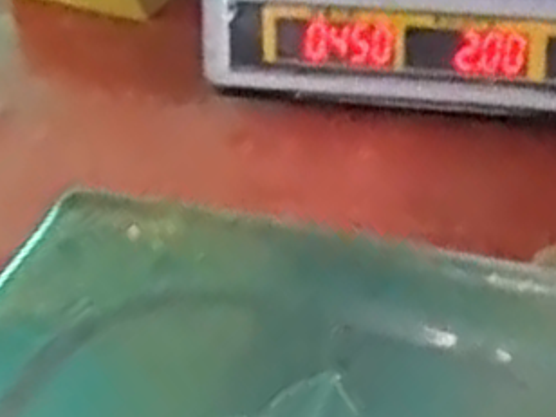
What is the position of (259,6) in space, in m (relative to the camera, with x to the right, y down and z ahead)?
(-0.010, -0.112, 0.749)

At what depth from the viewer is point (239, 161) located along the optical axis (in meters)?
0.762

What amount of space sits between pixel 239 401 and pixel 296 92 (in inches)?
12.78

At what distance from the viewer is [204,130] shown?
30.85 inches

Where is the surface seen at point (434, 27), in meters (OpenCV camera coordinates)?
(0.084, -0.098, 0.726)

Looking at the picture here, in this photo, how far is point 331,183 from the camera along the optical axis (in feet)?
2.395

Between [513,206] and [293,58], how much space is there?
0.151m

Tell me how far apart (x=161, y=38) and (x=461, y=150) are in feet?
0.726

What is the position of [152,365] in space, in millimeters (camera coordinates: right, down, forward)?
(-44, 56, 493)

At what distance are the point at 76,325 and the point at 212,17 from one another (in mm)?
293

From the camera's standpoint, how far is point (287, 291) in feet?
1.677

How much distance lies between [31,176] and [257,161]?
0.419 ft

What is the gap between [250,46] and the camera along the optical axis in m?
0.763

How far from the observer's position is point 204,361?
489mm

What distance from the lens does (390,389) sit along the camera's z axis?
476mm

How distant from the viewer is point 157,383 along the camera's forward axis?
0.485 metres

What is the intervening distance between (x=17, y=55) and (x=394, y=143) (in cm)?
28.9

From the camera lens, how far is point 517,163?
732 millimetres
